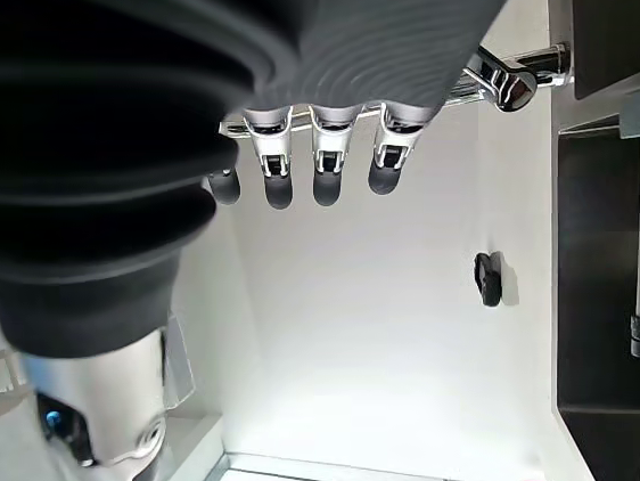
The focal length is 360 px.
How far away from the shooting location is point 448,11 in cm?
7.1

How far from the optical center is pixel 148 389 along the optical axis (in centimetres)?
6.0

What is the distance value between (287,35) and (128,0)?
0.098 feet

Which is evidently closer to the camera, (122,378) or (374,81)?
(122,378)

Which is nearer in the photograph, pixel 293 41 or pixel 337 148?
pixel 293 41

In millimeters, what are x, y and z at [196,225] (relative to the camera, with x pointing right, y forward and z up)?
(-23, 65, 3)

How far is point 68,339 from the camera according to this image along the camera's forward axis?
0.163ft

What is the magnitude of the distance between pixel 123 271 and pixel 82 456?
0.032 m

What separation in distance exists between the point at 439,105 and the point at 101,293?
94mm

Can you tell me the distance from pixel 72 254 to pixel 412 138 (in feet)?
0.444

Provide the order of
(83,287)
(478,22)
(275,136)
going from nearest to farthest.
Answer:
(83,287) → (478,22) → (275,136)

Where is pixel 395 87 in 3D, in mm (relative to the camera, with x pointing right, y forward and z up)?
(19, 91, 38)

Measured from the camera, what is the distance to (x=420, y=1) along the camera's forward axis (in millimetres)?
69

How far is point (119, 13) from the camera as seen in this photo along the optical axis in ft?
0.148

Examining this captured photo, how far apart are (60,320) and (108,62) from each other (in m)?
0.036

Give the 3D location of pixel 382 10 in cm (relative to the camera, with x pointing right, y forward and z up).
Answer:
(1.1, 6.9, 4.3)

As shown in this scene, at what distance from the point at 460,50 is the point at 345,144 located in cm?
7.4

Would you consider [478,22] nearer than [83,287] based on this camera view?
No

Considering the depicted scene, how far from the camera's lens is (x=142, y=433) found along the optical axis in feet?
0.199

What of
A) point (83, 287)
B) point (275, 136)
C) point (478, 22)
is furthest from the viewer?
point (275, 136)

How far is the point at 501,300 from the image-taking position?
85.6cm

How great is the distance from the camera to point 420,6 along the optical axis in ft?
0.228

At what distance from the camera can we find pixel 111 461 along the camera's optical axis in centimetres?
5.8
